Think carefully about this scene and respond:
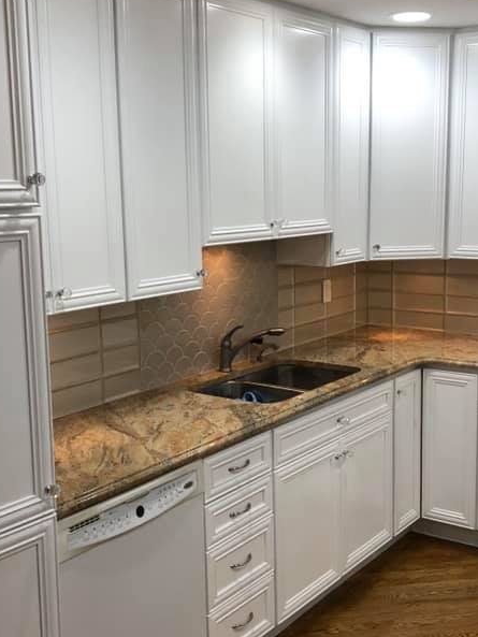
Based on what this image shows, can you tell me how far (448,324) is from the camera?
4334 mm

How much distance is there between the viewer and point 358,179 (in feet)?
12.5

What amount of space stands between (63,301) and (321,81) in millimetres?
1648

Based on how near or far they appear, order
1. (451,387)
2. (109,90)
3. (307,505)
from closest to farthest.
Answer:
(109,90) → (307,505) → (451,387)

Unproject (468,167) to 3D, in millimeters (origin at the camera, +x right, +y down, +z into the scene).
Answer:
(1056, -696, 3834)

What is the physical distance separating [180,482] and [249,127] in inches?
53.2

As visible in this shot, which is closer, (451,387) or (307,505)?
(307,505)

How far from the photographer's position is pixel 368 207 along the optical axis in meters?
3.92

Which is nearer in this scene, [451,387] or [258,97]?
[258,97]

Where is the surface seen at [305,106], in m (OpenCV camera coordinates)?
(0.27, -0.86, 3.41)

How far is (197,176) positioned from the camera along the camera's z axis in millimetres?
2875

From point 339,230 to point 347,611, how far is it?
1610mm

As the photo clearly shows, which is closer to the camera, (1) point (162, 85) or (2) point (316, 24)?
(1) point (162, 85)

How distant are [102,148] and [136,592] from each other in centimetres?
129

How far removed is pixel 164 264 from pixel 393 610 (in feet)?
5.59

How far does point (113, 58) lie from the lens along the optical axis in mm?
2515

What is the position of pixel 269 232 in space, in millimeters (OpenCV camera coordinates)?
(117, -333, 3258)

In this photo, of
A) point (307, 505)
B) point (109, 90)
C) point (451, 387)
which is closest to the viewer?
point (109, 90)

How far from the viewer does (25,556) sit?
199cm

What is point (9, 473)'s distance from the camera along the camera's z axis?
193 cm

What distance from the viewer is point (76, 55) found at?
2.40 meters

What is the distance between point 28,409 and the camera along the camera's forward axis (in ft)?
6.42

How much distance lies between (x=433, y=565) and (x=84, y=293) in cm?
217
